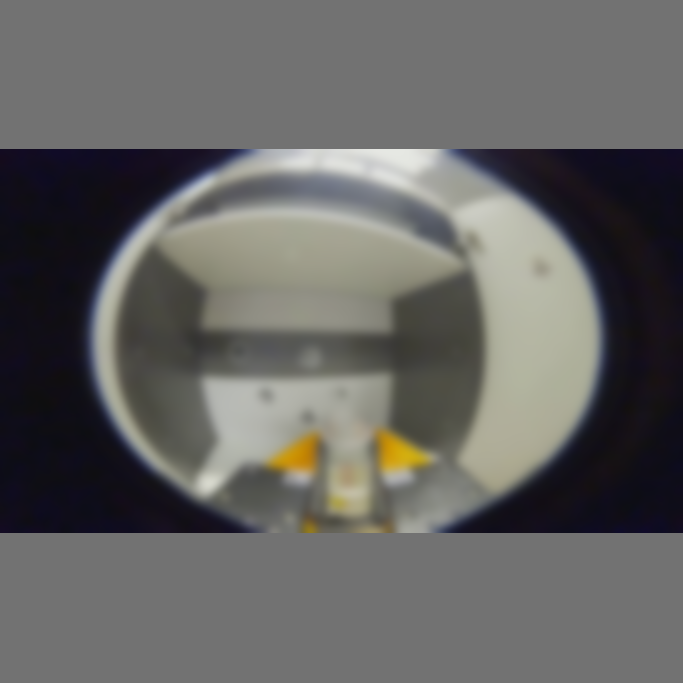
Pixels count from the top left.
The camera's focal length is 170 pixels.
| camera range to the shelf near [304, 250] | 22 cm |
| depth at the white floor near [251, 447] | 31 cm |
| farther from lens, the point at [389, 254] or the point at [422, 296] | The point at [422, 296] |
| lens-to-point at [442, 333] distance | 30 cm |
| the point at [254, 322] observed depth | 34 cm |
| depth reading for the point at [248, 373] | 33 cm |
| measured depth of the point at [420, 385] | 35 cm |
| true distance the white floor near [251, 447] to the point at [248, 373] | 23 cm |
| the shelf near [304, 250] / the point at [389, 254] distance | 13 cm |
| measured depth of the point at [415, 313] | 37 cm |
